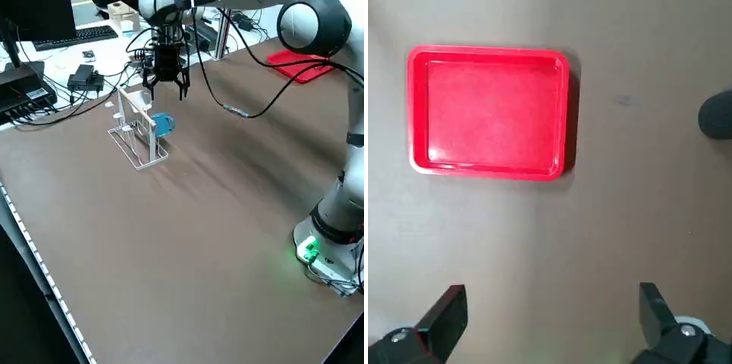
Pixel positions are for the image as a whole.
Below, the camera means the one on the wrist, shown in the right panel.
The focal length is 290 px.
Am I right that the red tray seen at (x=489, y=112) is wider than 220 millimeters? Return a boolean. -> true
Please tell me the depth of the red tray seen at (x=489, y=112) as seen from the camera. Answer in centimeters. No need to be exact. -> 63 centimeters
